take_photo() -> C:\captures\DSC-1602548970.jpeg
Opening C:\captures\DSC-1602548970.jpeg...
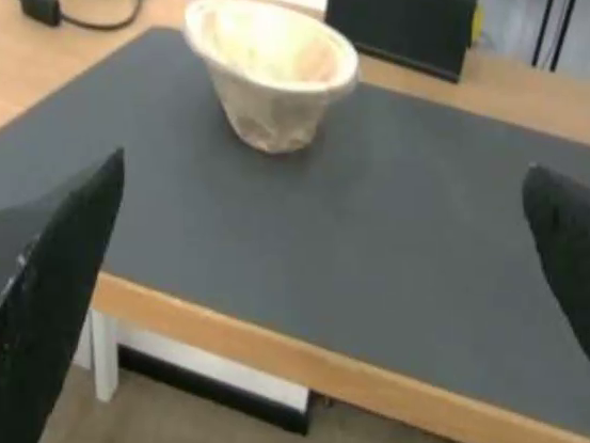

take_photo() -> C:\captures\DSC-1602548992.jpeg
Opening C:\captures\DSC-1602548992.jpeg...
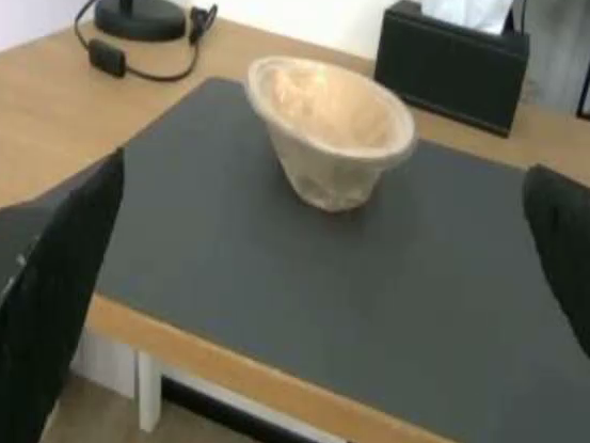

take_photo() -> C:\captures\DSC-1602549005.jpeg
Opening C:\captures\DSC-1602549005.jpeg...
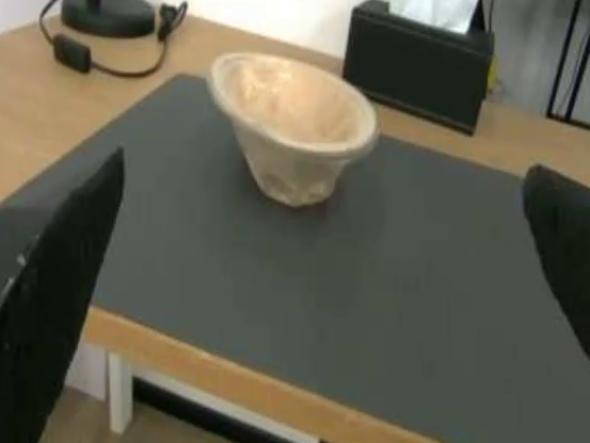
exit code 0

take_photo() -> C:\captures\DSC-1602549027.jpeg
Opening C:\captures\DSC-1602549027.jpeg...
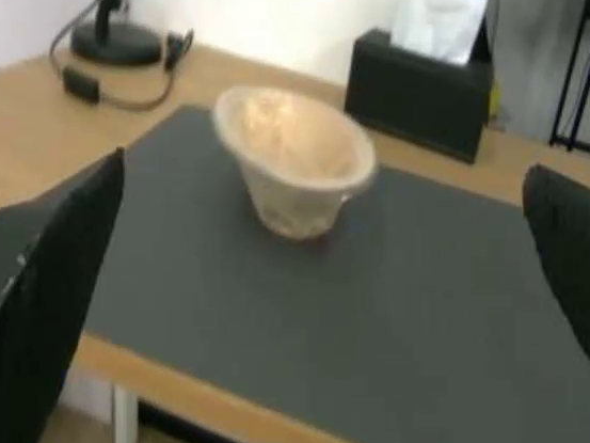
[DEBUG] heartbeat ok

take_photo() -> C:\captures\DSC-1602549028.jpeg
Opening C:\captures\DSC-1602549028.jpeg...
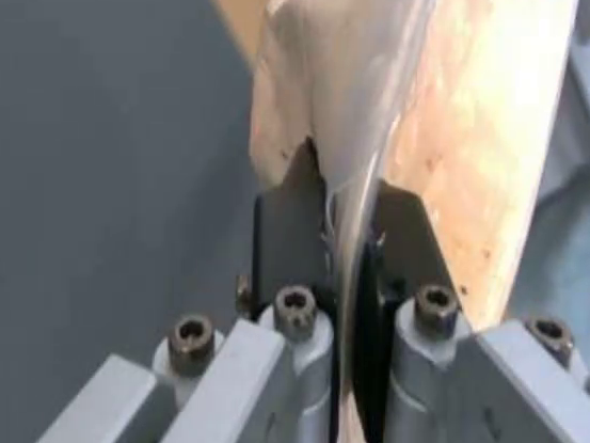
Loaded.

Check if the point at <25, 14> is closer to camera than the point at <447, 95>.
nope
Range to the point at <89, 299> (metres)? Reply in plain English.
The point at <89, 299> appears at a camera distance of 0.229 metres.
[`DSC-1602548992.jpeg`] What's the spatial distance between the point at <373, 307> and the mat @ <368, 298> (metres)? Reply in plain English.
The distance of the point at <373, 307> from the mat @ <368, 298> is about 0.009 metres.
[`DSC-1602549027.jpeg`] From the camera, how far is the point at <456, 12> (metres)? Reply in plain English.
The range from the camera to the point at <456, 12> is 0.769 metres.
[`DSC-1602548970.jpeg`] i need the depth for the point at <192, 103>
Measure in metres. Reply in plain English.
The depth of the point at <192, 103> is 0.510 metres.
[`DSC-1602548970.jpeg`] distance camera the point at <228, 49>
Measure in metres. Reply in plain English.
The range from the camera to the point at <228, 49> is 0.519 metres.
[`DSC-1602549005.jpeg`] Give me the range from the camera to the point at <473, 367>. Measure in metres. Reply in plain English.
The point at <473, 367> is at a depth of 0.367 metres.
